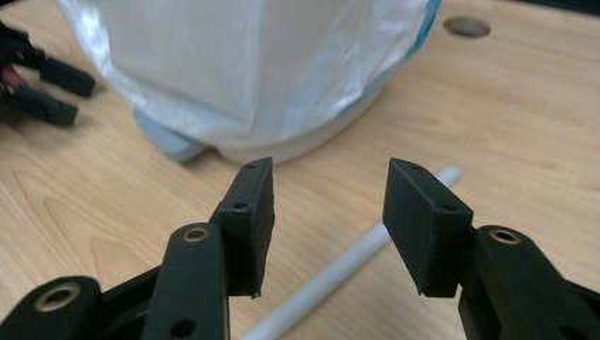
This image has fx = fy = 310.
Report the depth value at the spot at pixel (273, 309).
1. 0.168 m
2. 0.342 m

1. 0.168 m

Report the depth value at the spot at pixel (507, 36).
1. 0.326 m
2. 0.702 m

1. 0.326 m

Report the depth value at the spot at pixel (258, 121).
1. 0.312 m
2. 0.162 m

2. 0.162 m

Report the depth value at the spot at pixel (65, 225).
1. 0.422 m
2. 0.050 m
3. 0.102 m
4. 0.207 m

4. 0.207 m

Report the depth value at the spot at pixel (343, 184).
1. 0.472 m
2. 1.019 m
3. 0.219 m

3. 0.219 m

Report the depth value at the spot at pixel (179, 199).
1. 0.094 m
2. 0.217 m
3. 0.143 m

2. 0.217 m

